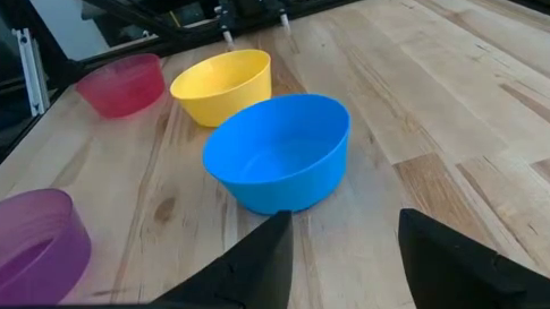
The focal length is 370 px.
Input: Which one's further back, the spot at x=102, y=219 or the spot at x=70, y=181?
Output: Looks like the spot at x=70, y=181.
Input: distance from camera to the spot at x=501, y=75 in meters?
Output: The spot at x=501, y=75 sits about 0.352 m away.
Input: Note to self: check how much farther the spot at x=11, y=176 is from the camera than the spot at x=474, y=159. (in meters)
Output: by 0.206 m
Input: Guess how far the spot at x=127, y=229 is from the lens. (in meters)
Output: Its depth is about 0.329 m.
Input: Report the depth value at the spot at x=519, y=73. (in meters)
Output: About 0.346 m from the camera.
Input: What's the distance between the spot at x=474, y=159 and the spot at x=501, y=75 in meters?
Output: Close to 0.138 m.
